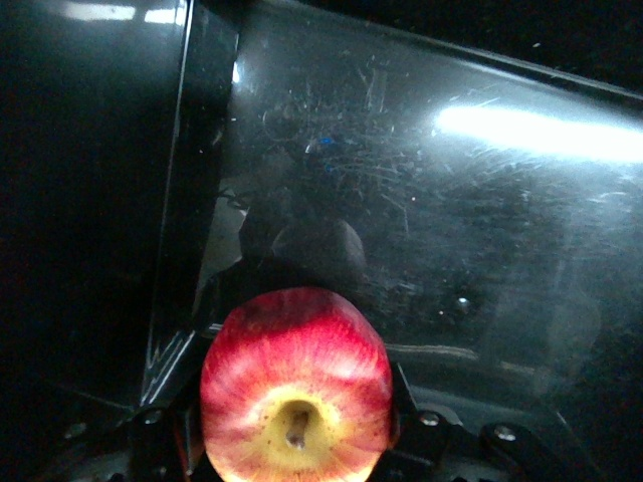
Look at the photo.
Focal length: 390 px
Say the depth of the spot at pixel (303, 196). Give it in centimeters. 17.6
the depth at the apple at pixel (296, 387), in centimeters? 11.8
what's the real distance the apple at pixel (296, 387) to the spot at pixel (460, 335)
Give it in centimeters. 10.8
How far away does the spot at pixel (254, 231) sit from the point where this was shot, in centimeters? 18.2
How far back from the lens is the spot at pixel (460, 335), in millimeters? 194
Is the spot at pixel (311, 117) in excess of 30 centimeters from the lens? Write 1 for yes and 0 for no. 0
